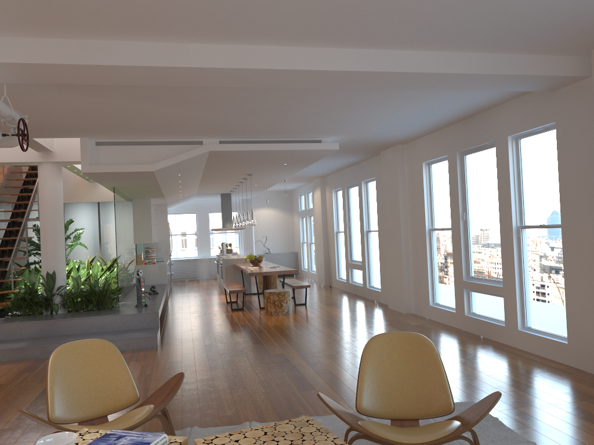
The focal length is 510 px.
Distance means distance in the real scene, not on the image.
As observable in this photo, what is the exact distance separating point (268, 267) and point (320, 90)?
5873 millimetres

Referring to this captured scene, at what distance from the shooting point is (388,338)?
3213 millimetres

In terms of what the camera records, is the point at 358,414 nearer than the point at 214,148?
Yes

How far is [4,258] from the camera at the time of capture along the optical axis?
8.32 meters

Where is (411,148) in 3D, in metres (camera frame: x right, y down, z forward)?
(1.78, -1.16, 8.00)

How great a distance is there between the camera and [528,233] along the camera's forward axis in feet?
18.0

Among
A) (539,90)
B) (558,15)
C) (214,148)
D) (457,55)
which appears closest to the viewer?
(558,15)

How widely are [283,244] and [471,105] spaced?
11.3 m

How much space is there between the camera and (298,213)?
16.0m

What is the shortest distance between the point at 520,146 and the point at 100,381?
15.6ft

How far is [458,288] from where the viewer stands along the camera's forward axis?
268 inches

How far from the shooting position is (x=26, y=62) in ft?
11.4

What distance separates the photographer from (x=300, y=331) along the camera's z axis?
7189 millimetres

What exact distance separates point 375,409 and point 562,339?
299 cm

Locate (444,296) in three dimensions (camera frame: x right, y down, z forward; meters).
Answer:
(2.11, 1.06, 7.34)

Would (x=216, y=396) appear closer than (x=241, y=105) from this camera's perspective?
Yes

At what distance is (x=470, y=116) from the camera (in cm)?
629

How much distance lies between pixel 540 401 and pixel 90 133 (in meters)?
5.54

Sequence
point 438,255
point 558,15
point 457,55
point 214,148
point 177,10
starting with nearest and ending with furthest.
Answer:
point 177,10 < point 558,15 < point 457,55 < point 214,148 < point 438,255

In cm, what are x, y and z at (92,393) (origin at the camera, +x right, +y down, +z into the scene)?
(-131, 109, 329)

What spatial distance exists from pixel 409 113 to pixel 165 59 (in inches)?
126

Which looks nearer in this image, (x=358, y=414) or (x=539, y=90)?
(x=358, y=414)

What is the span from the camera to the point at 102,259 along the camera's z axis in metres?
11.2
